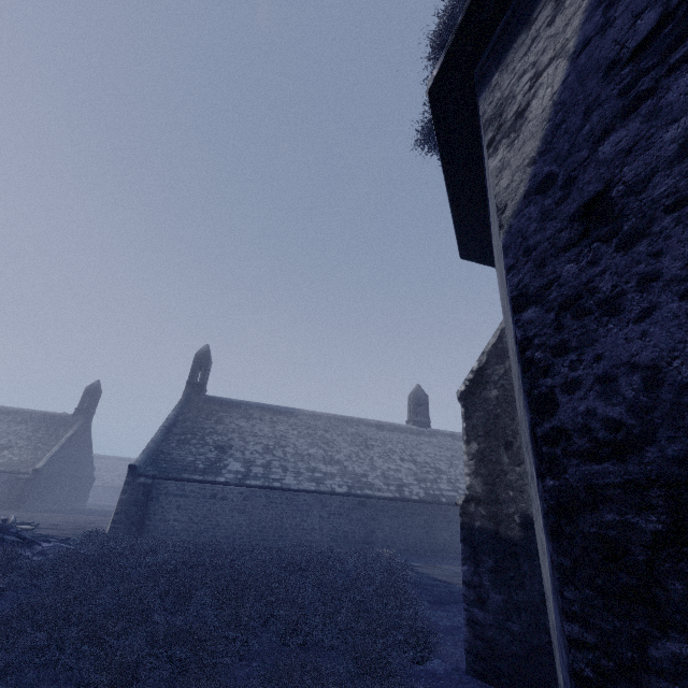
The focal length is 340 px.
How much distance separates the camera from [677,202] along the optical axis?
188 centimetres

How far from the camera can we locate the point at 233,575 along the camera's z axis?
807 centimetres

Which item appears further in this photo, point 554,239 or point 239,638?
point 239,638

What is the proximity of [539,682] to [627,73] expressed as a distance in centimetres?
618

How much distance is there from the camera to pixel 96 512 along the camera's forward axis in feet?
113

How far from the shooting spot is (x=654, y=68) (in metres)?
2.16

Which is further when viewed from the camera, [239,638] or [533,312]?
[239,638]

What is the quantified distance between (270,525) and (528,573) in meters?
16.7

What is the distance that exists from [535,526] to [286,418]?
918 inches

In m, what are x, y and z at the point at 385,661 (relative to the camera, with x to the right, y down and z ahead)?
(0.54, 4.13, 4.47)

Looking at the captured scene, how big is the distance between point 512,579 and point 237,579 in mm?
5595

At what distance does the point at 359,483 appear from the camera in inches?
836

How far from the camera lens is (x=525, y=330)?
2.81m

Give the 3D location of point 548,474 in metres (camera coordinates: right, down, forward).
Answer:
(1.39, 0.89, 2.34)

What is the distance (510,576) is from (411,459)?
21.3m

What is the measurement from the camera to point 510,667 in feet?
14.5

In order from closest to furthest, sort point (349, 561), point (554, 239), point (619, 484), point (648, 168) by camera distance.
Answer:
point (619, 484) → point (648, 168) → point (554, 239) → point (349, 561)

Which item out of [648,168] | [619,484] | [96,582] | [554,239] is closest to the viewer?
[619,484]

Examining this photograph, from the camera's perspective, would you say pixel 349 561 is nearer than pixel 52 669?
No

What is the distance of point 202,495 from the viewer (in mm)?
18203

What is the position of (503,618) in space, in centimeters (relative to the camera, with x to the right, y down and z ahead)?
(216, 372, 466)

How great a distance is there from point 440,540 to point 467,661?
58.7 feet

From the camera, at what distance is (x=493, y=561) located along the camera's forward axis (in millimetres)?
4996
